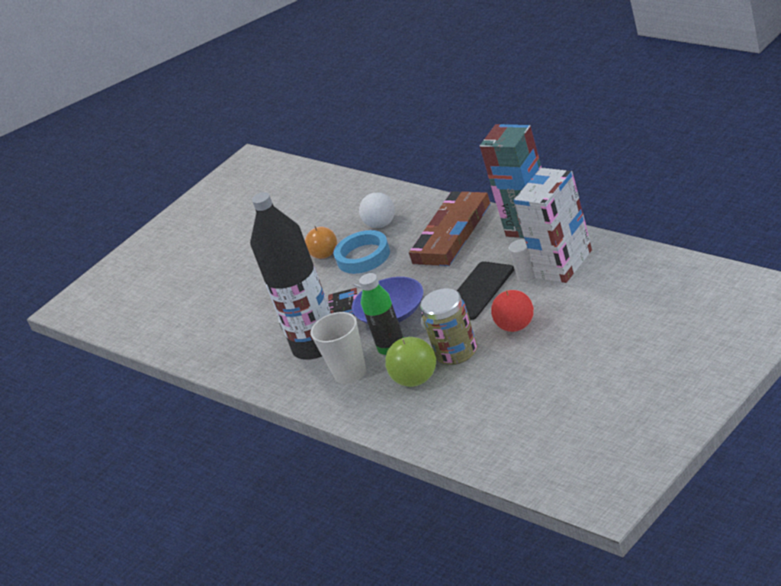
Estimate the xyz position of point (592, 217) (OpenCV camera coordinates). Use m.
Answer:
(0.489, -0.184, 4.364)

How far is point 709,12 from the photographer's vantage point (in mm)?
4787

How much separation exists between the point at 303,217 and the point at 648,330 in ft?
2.763

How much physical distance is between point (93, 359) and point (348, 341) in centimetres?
164.5

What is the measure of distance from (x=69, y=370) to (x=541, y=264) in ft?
5.725

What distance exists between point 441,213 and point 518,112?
1612 mm

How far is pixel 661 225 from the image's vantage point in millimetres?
4257

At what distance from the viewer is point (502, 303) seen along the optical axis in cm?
296.9

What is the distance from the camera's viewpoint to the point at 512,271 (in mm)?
3136

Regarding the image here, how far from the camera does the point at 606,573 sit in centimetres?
339.8

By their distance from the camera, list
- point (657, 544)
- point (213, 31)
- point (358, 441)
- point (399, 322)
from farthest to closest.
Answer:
point (213, 31)
point (657, 544)
point (399, 322)
point (358, 441)

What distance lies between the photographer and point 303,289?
9.903ft

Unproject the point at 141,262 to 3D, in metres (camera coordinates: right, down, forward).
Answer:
(-0.485, -0.059, 3.509)

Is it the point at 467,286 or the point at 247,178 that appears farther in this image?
the point at 247,178

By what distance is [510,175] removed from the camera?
3.135 m

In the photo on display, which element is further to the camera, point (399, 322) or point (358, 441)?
point (399, 322)

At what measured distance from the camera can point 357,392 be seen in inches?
117.58
